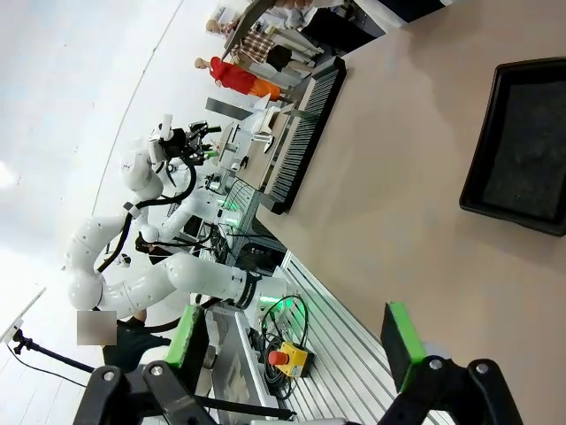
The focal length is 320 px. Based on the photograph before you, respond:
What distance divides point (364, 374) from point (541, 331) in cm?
44.9

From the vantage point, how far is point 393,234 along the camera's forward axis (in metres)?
0.454

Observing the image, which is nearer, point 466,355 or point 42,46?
point 466,355

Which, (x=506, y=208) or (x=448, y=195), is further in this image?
(x=448, y=195)

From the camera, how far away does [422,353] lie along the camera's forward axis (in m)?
0.097

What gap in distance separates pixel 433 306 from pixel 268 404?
0.685 meters

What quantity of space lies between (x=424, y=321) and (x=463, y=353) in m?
0.072

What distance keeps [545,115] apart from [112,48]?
5.640m

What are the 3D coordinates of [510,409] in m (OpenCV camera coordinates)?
(0.066, 0.055, 0.064)

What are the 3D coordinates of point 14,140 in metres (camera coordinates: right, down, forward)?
(-4.651, -1.371, 3.947)

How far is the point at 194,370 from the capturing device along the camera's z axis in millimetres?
116

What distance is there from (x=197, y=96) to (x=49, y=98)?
2.624m

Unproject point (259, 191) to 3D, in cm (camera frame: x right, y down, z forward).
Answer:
(-16.1, -18.5, 209.3)

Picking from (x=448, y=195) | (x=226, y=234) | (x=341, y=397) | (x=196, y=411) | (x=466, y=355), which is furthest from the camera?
(x=226, y=234)

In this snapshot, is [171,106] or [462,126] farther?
[171,106]

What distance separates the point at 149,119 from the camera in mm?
4783

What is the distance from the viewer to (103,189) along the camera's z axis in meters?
4.805

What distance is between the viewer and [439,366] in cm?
9.0

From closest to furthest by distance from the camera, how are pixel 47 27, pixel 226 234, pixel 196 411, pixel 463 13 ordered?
pixel 196 411, pixel 463 13, pixel 226 234, pixel 47 27

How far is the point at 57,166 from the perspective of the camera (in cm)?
442.7

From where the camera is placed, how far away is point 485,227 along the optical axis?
11.97 inches

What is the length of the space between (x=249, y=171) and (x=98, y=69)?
386.5 centimetres

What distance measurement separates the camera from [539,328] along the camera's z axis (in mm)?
205
